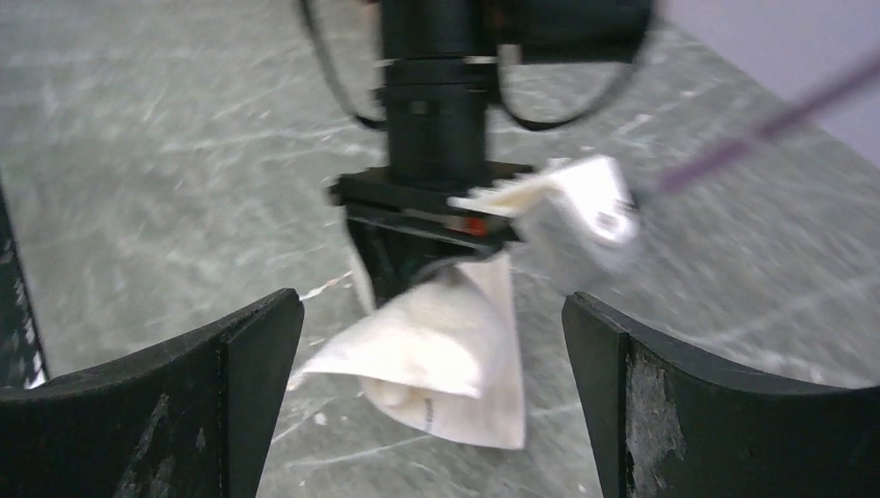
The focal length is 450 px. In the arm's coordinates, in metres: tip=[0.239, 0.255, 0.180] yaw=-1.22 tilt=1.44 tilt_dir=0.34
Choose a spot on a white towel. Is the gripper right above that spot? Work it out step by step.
White towel: pixel (429, 353)
Going straight down, the gripper lands at: (422, 380)
Gap right in the picture ≈ 0.003 m
Gap up in the picture ≈ 0.014 m
Picture right, in the arm's axes = (cos(yaw), sin(yaw)) = (cos(-1.22), sin(-1.22)) = (0.344, -0.939)
Picture up, in the arm's axes = (-sin(yaw), cos(yaw)) = (0.939, 0.344)
Move = gap right × picture right + gap up × picture up = 0.003 × (0.344, -0.939) + 0.014 × (0.939, 0.344) = (0.014, 0.002) m
Goal = tip + move = (0.239, 0.255) + (0.014, 0.002) = (0.253, 0.257) m
Distance to move = √(0.014² + 0.002²) = 0.014 m
Lined up (within 0.02 m)? 0.014 < 0.02, so yes
